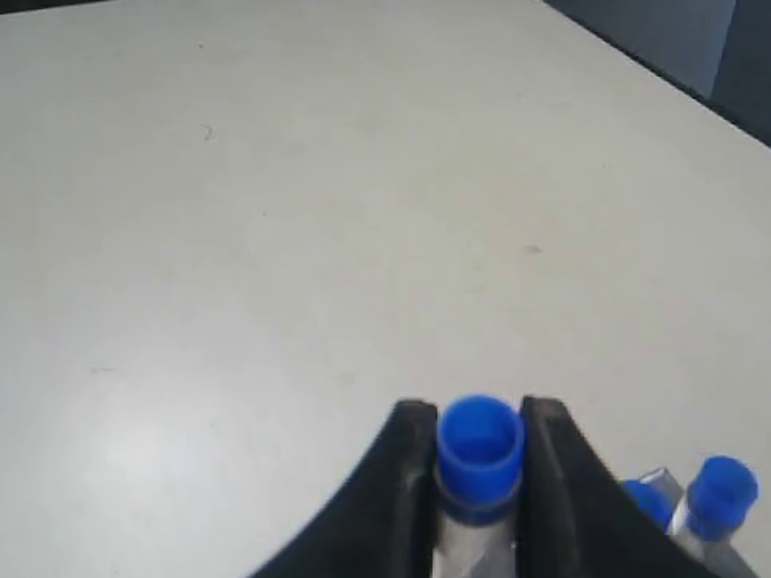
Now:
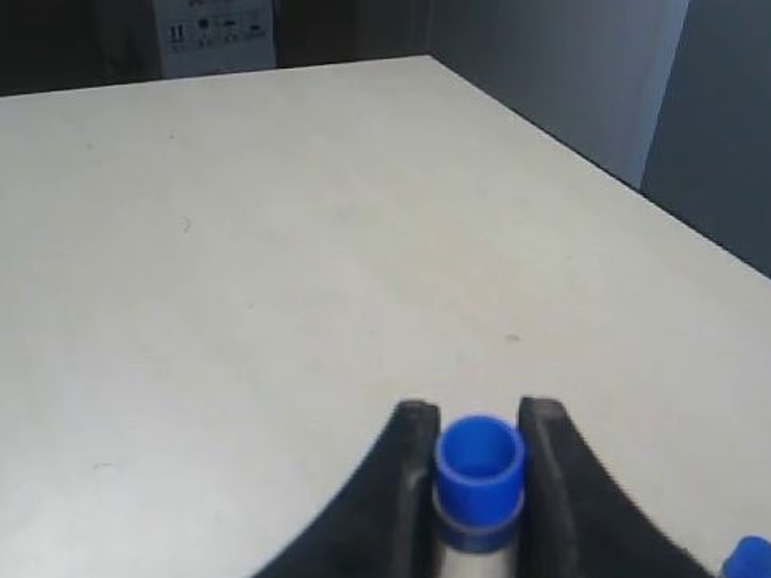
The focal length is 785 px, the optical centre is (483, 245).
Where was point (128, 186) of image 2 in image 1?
[156, 96]
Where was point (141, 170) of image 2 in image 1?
[170, 80]
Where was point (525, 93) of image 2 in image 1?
[591, 0]
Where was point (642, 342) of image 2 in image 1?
[677, 255]
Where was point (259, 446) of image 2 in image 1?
[263, 354]
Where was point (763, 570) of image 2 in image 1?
[732, 498]
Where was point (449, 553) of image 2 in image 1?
moved
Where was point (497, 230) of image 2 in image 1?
[531, 139]
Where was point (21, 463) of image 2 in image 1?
[29, 366]
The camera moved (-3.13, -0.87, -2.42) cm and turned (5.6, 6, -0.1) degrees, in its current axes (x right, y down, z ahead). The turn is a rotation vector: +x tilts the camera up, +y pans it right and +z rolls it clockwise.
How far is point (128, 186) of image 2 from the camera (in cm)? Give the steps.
In image 1: (156, 96)
Lens distortion: small
With the camera's turn undone = (156, 96) rotated by (-5.6, -6, 0.1) degrees = (60, 168)
Parallax in x = 60 − 128 = -68 px
Pixels from centre = 60 − 483 = -423 px
Depth = (focal length × move right − pixels from centre × move ahead) ÷ parallax = (785 × (-3.13) − (-423) × (-2.42)) ÷ (-68) = (-2457.05 − 1023.66) ÷ (-68) = -3480.71 ÷ (-68) = 51.2 cm
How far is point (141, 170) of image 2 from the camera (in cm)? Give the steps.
In image 1: (170, 80)
Lens distortion: small
With the camera's turn undone = (170, 80) rotated by (-5.6, -6, 0.1) degrees = (76, 152)
Parallax in x = 76 − 141 = -65 px
Pixels from centre = 76 − 483 = -407 px
Depth = (focal length × move right − pixels from centre × move ahead) ÷ parallax = (785 × (-3.13) − (-407) × (-2.42)) ÷ (-65) = (-2457.05 − 984.94) ÷ (-65) = -3441.99 ÷ (-65) = 53.0 cm
